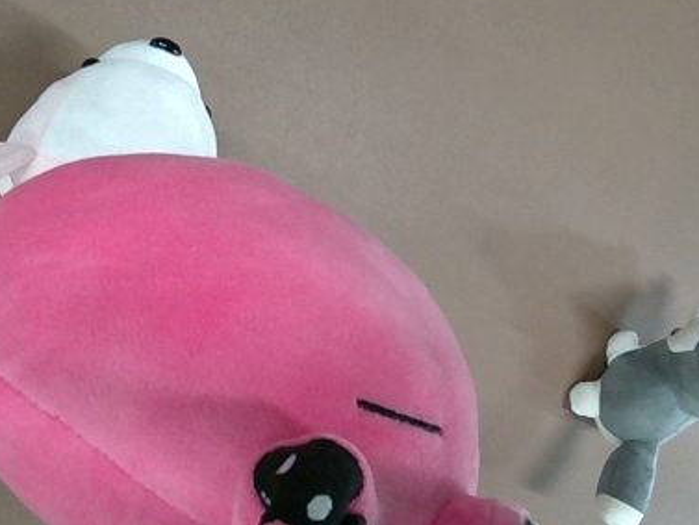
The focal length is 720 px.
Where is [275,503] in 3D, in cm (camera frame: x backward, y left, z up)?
(-13.9, 1.5, -4.8)

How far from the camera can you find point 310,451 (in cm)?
15.0

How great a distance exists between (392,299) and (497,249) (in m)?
0.503

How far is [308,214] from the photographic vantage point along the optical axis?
0.206 meters

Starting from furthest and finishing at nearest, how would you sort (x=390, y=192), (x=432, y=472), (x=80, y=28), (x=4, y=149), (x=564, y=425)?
(x=564, y=425), (x=390, y=192), (x=80, y=28), (x=4, y=149), (x=432, y=472)

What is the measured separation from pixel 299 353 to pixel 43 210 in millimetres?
84

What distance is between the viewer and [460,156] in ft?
2.076

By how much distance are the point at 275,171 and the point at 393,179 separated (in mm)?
107

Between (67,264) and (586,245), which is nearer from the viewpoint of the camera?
(67,264)

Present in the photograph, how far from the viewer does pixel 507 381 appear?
2.405 feet

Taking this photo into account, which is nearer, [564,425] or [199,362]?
[199,362]

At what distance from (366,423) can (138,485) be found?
57mm

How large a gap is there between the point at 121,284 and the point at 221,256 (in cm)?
2.7

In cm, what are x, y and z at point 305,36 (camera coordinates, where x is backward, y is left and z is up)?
(-54.1, 3.3, 16.6)

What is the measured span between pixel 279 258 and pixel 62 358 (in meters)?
0.060

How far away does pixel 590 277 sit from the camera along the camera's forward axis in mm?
749

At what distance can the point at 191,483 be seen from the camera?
6.58 inches

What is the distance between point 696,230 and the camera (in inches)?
31.86

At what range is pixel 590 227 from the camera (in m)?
0.729

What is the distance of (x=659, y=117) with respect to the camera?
73.3cm

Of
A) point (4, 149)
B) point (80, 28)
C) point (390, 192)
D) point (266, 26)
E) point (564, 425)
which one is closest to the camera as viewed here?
point (4, 149)

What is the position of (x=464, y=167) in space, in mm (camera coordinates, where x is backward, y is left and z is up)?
(-639, -101, 82)

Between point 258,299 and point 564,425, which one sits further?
point 564,425
